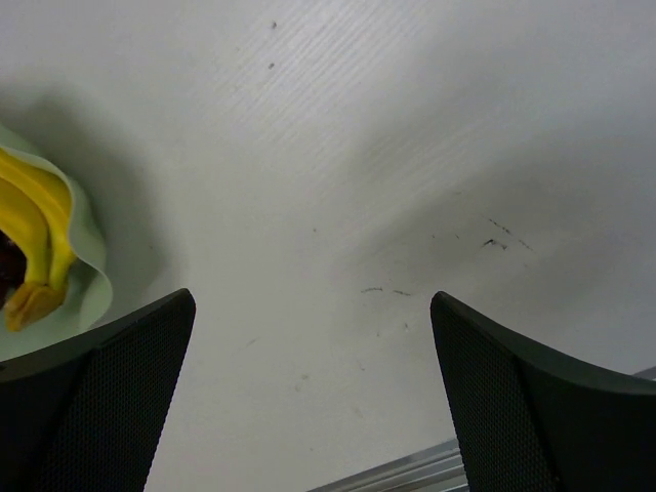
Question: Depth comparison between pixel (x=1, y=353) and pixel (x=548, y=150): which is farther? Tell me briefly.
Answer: pixel (x=1, y=353)

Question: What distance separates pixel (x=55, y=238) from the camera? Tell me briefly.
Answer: Close to 280 mm.

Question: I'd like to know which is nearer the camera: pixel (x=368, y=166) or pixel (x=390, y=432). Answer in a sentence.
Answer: The nearer one is pixel (x=368, y=166).

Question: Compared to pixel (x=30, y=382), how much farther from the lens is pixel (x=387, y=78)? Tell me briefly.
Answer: Approximately 159 mm.

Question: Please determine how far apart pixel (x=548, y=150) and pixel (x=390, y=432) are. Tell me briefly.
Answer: About 241 mm, straight-line.

